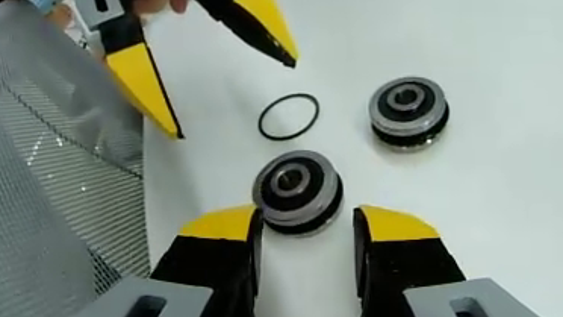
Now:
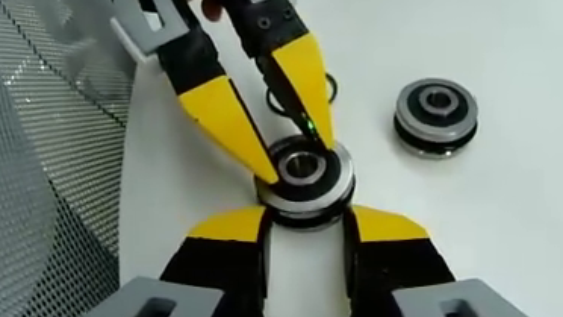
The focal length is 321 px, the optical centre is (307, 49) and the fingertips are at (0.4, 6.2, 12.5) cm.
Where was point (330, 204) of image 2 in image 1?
[319, 209]
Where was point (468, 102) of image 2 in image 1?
[435, 92]
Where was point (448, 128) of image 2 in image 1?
[419, 119]
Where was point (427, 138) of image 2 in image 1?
[401, 134]
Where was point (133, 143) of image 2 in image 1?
[152, 190]
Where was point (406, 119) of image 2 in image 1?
[378, 121]
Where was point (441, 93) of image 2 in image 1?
[407, 90]
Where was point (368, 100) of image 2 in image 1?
[347, 112]
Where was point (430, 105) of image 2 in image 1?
[398, 103]
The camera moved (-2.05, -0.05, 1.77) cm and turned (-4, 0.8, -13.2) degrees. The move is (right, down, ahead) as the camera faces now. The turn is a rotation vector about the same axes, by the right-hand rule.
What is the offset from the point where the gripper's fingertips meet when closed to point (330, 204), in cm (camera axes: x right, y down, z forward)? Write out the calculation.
In image 1: (319, 209)
Lens distortion: too large to triangulate
Depth by eye ≈ 11.2 cm
Right of the camera ≈ 0.9 cm
Down from the camera ≈ 5.9 cm
From the fingertips = (right, down, depth) − fingertips = (0.9, 5.9, 11.2) − (0.4, 6.2, 12.5) = (0.5, -0.3, -1.3) cm
Would the fingertips close on that exact spot? yes
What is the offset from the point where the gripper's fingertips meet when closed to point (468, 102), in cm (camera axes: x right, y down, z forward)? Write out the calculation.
In image 1: (435, 92)
Lens distortion: too large to triangulate
Depth by eye ≈ 14.3 cm
Right of the camera ≈ 7.9 cm
Down from the camera ≈ 2.6 cm
From the fingertips = (right, down, depth) − fingertips = (7.9, 2.6, 14.3) − (0.4, 6.2, 12.5) = (7.5, -3.6, 1.8) cm
Would the fingertips close on that exact spot? no
